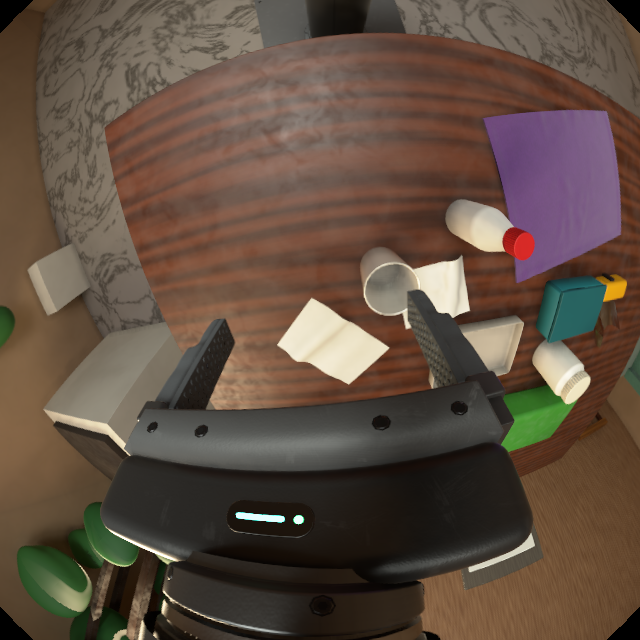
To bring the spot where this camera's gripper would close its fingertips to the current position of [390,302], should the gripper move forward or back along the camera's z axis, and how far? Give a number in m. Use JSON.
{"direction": "forward", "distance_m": 0.202}

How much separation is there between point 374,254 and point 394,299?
0.070 metres

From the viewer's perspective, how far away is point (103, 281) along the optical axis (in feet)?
4.051

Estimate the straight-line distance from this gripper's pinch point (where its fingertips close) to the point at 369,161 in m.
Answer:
0.279

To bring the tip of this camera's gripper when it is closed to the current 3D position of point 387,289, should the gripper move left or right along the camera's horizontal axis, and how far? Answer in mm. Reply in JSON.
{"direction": "right", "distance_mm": 107}

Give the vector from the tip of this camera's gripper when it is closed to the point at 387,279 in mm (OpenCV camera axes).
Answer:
(109, -63, 239)

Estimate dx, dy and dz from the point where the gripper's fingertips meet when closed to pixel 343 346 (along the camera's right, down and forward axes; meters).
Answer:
(0.046, 0.050, 0.319)

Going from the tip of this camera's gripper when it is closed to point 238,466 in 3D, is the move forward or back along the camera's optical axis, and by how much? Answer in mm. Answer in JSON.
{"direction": "back", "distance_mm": 100}

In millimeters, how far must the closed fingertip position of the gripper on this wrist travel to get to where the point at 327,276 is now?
260

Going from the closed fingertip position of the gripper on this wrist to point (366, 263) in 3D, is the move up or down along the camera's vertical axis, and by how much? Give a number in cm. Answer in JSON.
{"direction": "up", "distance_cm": 7.7}

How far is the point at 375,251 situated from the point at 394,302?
0.256 ft

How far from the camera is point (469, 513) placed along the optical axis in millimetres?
34

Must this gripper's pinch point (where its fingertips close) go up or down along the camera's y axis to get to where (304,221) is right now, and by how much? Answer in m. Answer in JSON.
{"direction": "up", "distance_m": 0.143}

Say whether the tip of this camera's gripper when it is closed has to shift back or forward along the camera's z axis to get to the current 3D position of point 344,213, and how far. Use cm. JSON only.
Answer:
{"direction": "forward", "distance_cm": 19.7}

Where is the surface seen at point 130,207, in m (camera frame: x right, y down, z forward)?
(-0.332, -0.197, 0.338)

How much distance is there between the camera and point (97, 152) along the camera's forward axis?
0.822 metres

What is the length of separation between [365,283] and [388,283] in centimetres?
10.1

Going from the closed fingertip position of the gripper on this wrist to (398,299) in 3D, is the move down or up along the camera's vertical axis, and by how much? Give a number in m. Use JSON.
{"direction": "up", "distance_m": 0.028}

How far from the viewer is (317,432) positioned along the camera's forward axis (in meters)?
0.060

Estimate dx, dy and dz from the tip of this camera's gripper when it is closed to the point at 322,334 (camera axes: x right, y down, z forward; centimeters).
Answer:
(0.7, 2.6, 29.5)
